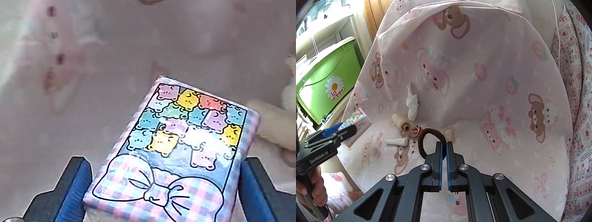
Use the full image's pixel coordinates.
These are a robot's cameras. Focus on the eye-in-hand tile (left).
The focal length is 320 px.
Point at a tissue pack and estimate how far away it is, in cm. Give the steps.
Location: (177, 166)
Opposite edges: (113, 148), (236, 194)
Apparent size = √((236 − 113)² + (194 − 148)²) = 131 px
Real size ≈ 4.8 cm
Depth = focal length × real size ÷ apparent size = 320 × 4.8 ÷ 131 = 11.7 cm
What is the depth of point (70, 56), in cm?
19.6
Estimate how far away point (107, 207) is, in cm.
9.7
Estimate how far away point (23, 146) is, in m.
0.177
